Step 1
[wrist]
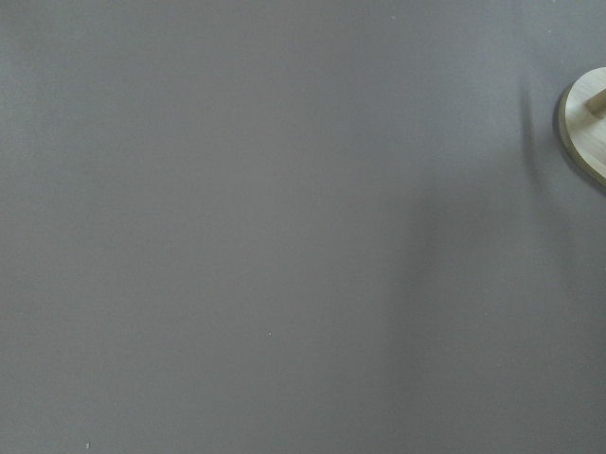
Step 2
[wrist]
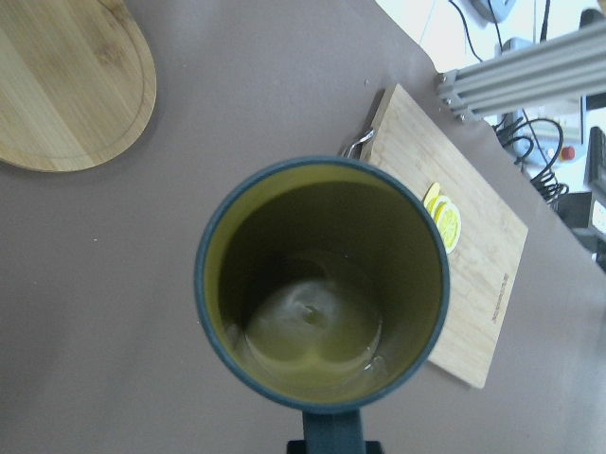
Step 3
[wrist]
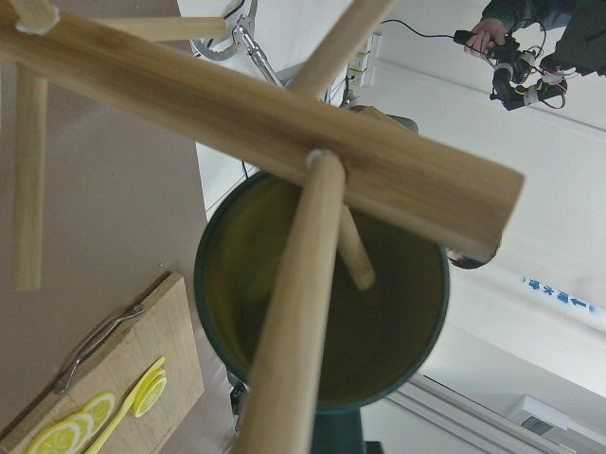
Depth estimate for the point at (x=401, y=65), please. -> 94.0 inches
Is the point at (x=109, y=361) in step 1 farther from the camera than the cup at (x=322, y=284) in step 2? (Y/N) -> Y
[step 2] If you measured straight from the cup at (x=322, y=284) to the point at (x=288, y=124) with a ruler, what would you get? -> 9.8 inches
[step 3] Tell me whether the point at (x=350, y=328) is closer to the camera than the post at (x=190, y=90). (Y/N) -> N
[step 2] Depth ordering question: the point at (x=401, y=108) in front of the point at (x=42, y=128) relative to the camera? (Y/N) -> N
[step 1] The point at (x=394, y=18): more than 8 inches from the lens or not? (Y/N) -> Y
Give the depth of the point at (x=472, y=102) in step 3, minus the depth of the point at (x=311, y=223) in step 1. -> 75.1 inches
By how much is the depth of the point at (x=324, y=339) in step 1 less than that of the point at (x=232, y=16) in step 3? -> 9.2 inches
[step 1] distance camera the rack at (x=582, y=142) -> 17.3 inches
